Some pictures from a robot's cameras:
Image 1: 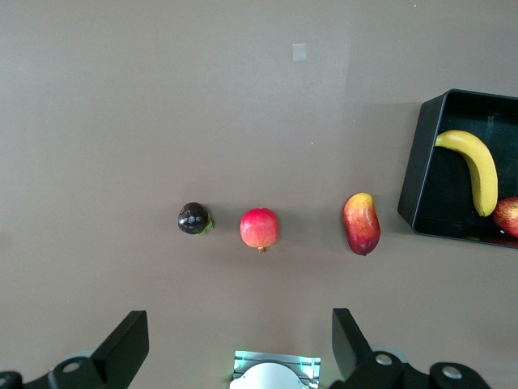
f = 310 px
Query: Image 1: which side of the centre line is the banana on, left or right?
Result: right
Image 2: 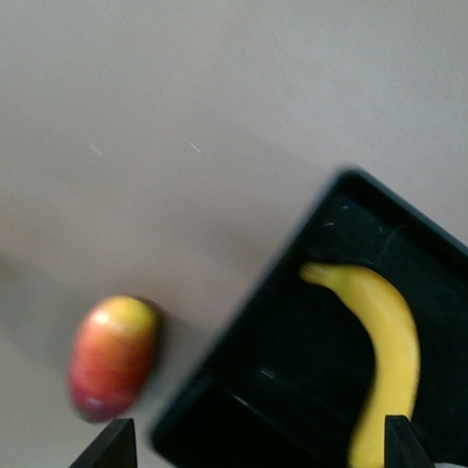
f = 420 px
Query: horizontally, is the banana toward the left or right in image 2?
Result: right
